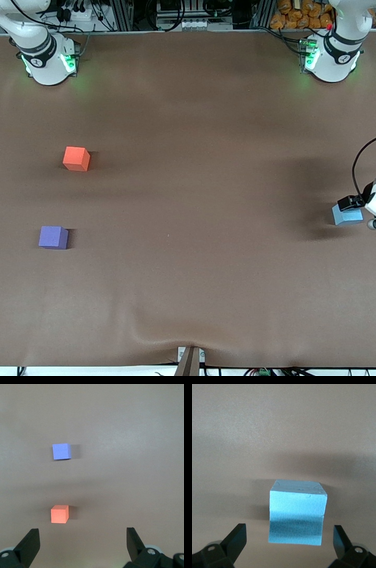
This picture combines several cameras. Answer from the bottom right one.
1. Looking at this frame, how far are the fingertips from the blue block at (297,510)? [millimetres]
Approximately 30 mm.
